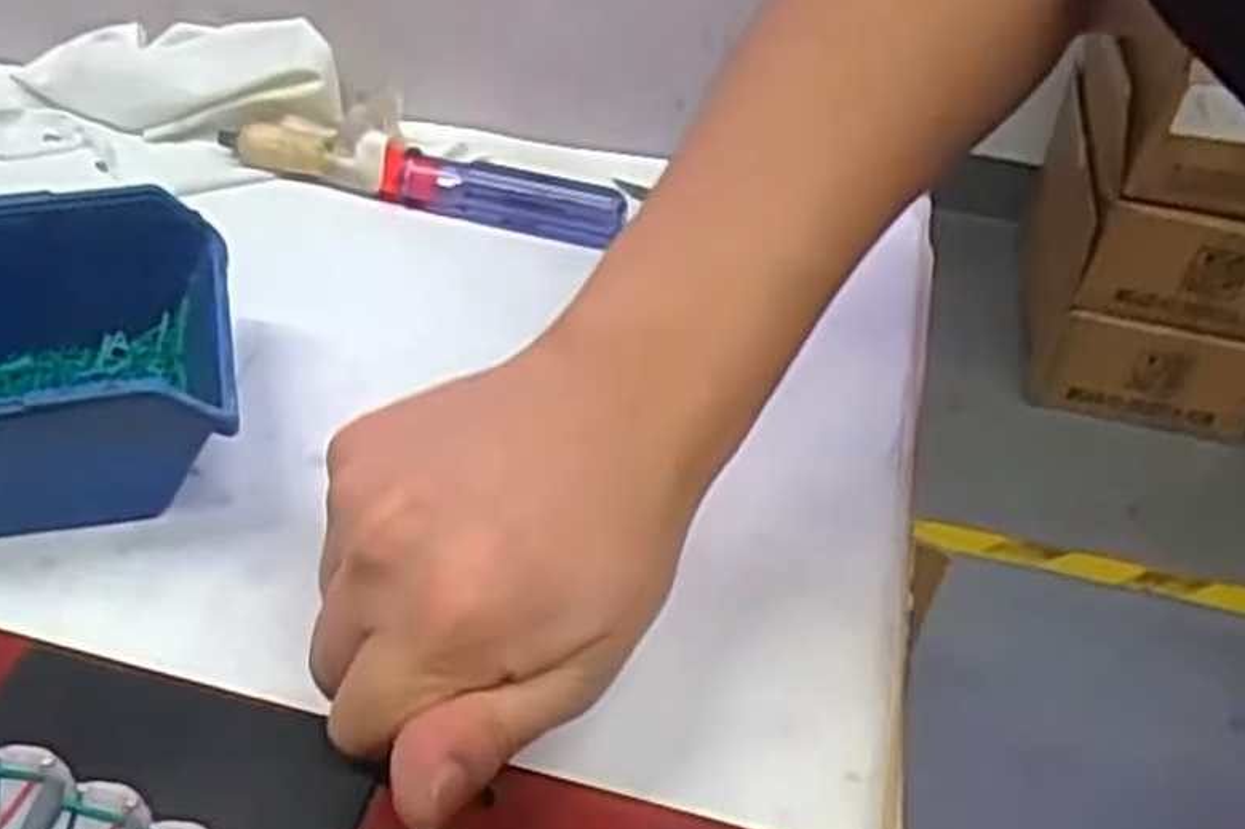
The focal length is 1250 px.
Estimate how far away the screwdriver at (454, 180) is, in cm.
52.7
